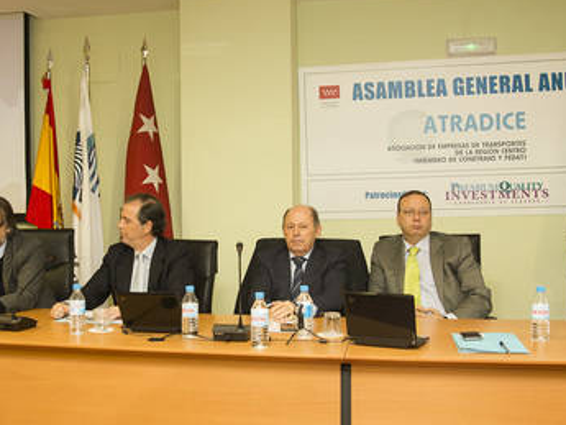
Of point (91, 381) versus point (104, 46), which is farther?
point (104, 46)

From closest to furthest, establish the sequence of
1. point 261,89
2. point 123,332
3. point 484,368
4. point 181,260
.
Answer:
point 484,368, point 123,332, point 181,260, point 261,89

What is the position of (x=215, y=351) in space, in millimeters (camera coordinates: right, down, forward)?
(-239, 489, 2385)

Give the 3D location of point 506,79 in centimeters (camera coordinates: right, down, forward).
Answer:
(153, -92, 478)

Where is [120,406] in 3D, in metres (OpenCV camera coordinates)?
(-0.59, 0.70, 2.45)

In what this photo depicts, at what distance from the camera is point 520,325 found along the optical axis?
287 centimetres

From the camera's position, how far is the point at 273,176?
15.3 ft

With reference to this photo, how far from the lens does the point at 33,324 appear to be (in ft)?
9.25

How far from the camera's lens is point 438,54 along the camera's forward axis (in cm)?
485

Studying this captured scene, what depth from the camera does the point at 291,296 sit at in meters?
3.56

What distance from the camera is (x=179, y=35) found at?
4982mm

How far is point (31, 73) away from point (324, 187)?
2476 mm

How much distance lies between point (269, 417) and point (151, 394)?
43 cm

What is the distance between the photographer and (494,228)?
4851mm

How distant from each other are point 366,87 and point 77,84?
223 cm

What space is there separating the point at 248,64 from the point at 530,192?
6.98ft

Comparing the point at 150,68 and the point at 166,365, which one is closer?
the point at 166,365

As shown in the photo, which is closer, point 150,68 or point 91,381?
point 91,381

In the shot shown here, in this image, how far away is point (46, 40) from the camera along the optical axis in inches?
206

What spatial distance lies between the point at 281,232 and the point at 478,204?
1.39m

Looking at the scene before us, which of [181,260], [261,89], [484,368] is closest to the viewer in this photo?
[484,368]

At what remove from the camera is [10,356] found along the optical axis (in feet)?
8.37

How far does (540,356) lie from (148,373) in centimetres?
134
